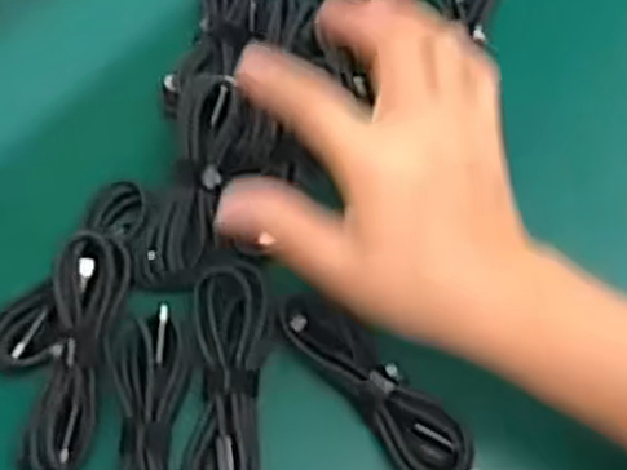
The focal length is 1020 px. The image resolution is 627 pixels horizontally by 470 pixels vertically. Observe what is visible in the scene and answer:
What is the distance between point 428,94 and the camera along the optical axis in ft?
1.392

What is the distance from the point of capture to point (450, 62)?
17.17 inches

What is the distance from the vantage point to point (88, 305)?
0.482 metres

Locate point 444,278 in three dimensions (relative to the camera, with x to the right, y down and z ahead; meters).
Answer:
(0.052, 0.016, 0.408)

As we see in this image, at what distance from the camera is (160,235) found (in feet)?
1.657

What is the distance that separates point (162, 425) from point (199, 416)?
0.018 m

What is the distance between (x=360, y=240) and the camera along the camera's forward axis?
422 mm

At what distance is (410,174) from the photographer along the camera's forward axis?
0.414 metres

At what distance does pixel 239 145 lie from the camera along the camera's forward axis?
0.521 m

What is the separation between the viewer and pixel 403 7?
45.6 cm

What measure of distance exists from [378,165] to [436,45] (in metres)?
0.062

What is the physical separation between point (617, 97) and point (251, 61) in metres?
0.283

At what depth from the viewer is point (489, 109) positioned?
442 mm

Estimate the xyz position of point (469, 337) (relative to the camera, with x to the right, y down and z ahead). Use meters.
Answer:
(0.062, 0.040, 0.409)

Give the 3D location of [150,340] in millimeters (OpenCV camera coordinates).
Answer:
(-75, 47, 476)
